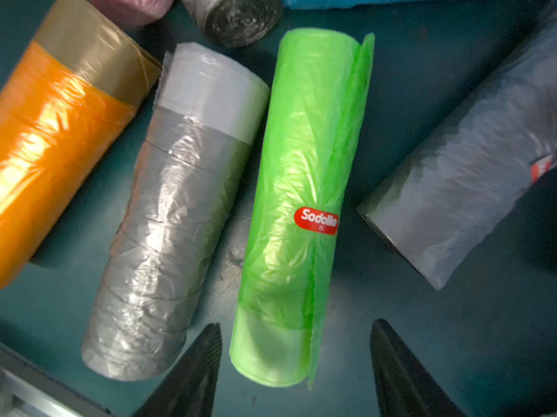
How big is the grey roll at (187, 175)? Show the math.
Physical size ~ 14.3 cm
Edge pixels: (128, 380), (223, 55)
Apparent size = sqrt((223 - 128)**2 + (380 - 55)**2) = 339 px
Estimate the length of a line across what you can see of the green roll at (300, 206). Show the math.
Physical size ~ 3.9 cm
Edge pixels: (255, 199), (339, 213)
Apparent size = sqrt((339 - 255)**2 + (213 - 199)**2) = 85 px
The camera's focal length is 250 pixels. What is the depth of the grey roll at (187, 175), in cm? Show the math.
Distance = focal length * physical size / apparent size = 250 * 14.3 / 339 = 10.5 cm
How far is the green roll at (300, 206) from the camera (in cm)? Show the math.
Distance = focal length * physical size / apparent size = 250 * 3.9 / 85 = 11.5 cm
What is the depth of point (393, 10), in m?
0.140
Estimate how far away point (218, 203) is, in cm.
12.2
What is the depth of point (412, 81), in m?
0.142
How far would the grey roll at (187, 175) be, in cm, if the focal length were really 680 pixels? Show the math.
Distance = focal length * physical size / apparent size = 680 * 14.3 / 339 = 28.7 cm
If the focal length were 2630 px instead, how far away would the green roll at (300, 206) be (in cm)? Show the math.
Distance = focal length * physical size / apparent size = 2630 * 3.9 / 85 = 120.7 cm
